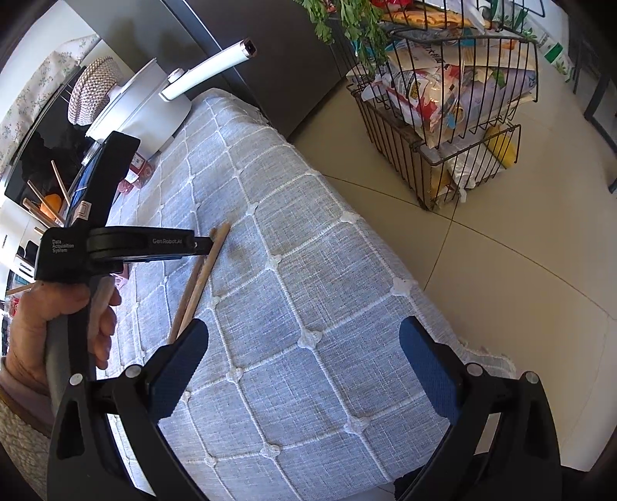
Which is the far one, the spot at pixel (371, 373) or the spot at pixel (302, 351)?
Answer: the spot at pixel (302, 351)
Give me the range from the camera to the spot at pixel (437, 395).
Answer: 6.5 cm
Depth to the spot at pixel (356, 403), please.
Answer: 13.3 cm
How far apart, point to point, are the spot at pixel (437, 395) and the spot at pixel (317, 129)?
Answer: 80.4 cm
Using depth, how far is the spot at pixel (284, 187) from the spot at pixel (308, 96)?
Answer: 63.2 cm
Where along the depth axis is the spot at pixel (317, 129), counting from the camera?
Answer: 71.7 cm
